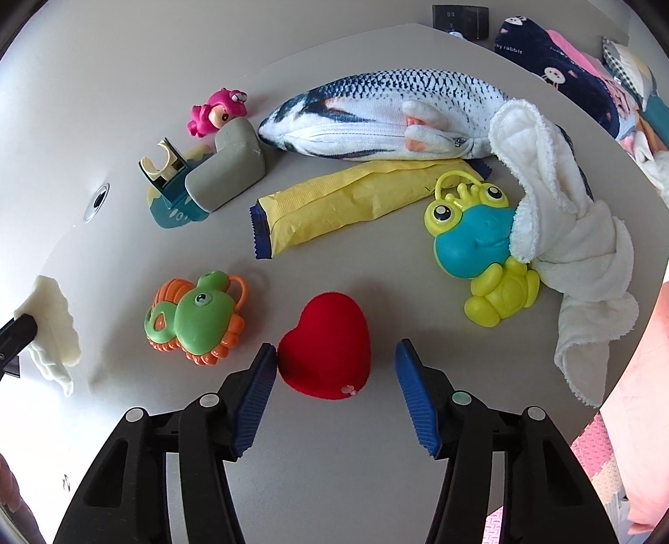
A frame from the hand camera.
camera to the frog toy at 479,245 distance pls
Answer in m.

I'd say 0.109 meters.

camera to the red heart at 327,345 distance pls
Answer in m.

I'd say 0.108 meters.

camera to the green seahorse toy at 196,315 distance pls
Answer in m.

I'd say 0.122 meters.

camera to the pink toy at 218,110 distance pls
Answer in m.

I'd say 0.201 meters.

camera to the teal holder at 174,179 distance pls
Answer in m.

I'd say 0.187 meters.

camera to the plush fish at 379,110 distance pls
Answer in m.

I'd say 0.127 meters.

